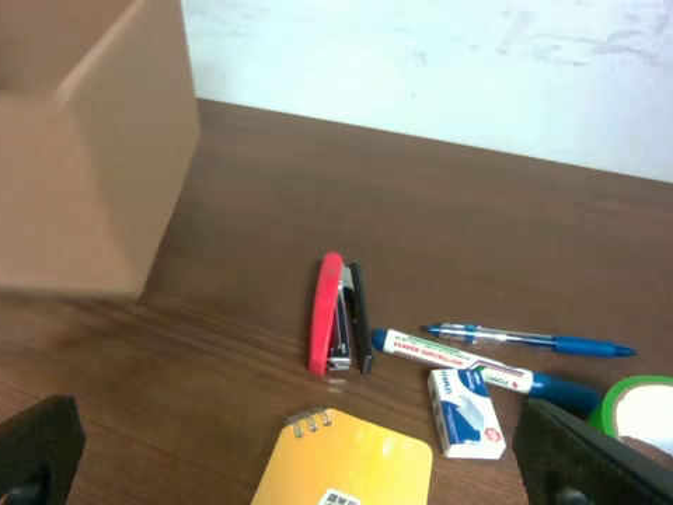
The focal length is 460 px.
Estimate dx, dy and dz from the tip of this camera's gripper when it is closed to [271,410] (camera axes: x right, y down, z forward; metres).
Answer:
(-0.031, 0.060, 0.175)

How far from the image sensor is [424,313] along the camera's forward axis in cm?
34.7

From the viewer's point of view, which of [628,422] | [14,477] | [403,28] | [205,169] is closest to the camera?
[14,477]

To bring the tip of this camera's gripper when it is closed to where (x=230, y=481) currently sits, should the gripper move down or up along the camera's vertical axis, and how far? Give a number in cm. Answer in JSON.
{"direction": "down", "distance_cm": 8.5}

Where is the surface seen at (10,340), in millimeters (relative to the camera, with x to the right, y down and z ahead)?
(-218, 59, 286)

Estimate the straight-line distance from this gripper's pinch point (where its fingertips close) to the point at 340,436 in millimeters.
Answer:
165

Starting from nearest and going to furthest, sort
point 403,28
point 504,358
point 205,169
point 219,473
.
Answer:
point 219,473 < point 504,358 < point 205,169 < point 403,28

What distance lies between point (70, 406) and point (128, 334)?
0.762 ft

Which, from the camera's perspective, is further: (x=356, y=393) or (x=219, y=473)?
(x=356, y=393)

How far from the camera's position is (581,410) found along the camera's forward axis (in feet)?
0.941

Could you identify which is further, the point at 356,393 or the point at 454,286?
the point at 454,286

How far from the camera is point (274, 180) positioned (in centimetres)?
48.4

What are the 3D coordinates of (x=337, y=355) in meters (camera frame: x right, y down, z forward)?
(0.000, 0.065, 0.288)

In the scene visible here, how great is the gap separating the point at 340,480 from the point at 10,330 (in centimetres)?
24.1

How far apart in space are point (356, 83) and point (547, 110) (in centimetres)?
23.0

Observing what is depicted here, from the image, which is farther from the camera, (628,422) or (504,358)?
(504,358)

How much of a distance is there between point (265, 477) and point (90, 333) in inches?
6.41

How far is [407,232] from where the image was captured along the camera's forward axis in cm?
43.0

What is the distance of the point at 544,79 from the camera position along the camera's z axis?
1.757ft

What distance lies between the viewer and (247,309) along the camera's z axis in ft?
1.089

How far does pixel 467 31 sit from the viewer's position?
0.527m

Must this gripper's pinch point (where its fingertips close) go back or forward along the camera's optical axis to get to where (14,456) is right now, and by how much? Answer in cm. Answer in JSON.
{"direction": "back", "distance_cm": 2.5}

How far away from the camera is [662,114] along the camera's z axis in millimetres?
528

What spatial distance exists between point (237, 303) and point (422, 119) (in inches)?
15.02

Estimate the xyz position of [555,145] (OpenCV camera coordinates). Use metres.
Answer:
(0.266, -0.131, 0.573)

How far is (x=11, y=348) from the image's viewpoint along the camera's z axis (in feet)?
0.923

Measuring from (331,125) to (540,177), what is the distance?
0.266 metres
